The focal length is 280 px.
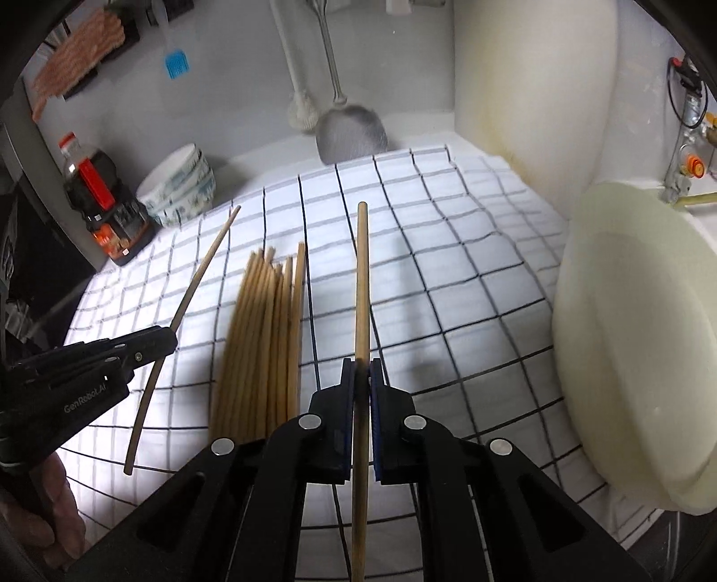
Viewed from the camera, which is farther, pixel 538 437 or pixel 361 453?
pixel 538 437

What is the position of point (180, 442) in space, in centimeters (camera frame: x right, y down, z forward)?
(-14.6, 11.3, 16.9)

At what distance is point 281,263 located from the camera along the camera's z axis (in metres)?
0.262

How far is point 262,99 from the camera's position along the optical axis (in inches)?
12.14

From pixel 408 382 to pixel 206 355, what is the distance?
17.2 centimetres

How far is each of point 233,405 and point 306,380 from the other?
0.062m

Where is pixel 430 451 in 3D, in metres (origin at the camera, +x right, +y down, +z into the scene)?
(0.020, 0.041, 0.067)

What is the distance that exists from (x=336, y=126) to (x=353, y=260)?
0.636ft

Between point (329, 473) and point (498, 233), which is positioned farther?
point (498, 233)

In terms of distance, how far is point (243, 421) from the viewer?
0.174 m

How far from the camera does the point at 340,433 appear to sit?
77mm

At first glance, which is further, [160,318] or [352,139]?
[352,139]

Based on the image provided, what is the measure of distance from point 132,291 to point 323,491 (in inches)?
13.88

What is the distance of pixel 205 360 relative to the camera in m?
0.211

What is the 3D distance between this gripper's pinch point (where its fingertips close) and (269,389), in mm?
91

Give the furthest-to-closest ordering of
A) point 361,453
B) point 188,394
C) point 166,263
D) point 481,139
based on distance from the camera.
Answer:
point 481,139 > point 166,263 > point 188,394 > point 361,453

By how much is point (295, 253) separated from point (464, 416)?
210 millimetres

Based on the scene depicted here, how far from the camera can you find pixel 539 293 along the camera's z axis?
19.1 centimetres

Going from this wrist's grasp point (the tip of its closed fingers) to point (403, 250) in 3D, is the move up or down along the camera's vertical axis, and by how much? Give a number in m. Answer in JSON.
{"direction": "up", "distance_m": 0.084}

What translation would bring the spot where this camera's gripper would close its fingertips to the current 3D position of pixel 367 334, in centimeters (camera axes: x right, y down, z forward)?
(0.3, -2.1, 0.8)

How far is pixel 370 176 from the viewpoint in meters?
0.303

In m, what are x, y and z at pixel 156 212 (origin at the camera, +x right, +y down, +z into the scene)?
(-0.281, -0.127, 0.290)

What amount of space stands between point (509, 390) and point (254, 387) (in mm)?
182

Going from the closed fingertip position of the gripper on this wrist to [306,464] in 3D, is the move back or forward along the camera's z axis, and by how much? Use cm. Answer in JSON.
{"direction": "back", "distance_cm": 6.2}

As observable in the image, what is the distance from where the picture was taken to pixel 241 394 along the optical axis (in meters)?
0.186

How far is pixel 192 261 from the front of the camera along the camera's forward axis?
0.953 feet

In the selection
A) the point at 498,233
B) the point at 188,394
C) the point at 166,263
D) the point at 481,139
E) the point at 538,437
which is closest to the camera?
the point at 538,437
